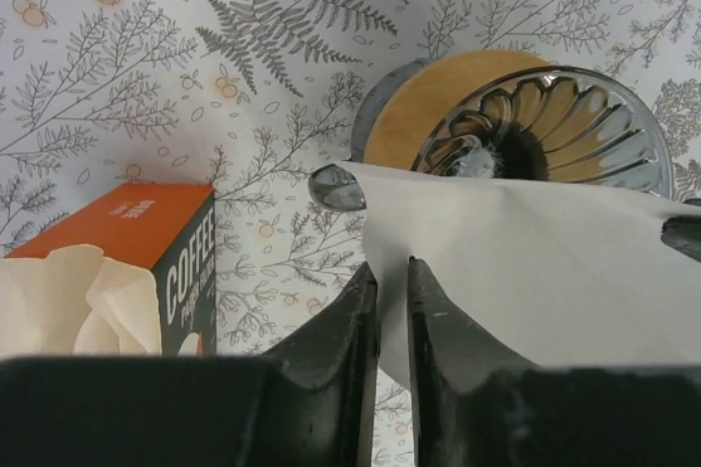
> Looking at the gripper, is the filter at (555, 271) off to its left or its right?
Should be right.
